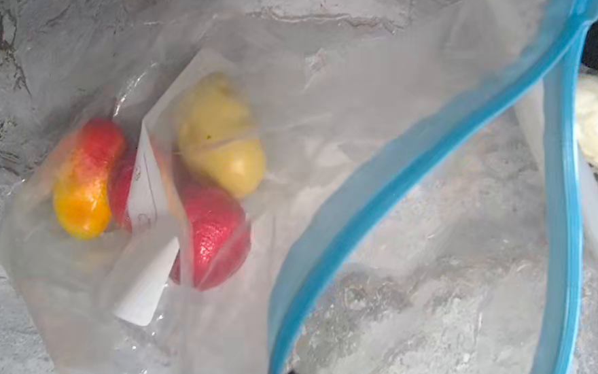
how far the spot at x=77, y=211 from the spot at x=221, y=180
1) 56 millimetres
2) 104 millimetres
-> 2) 104 millimetres
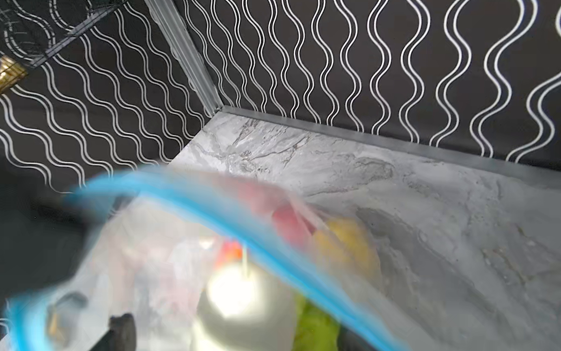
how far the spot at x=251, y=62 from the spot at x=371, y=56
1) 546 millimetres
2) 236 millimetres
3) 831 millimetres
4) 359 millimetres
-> 2) 236 millimetres
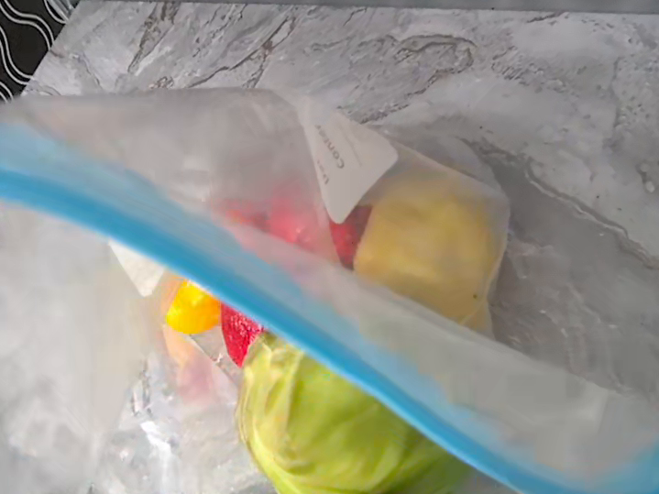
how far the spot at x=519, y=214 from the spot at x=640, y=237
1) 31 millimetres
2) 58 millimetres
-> 2) 58 millimetres
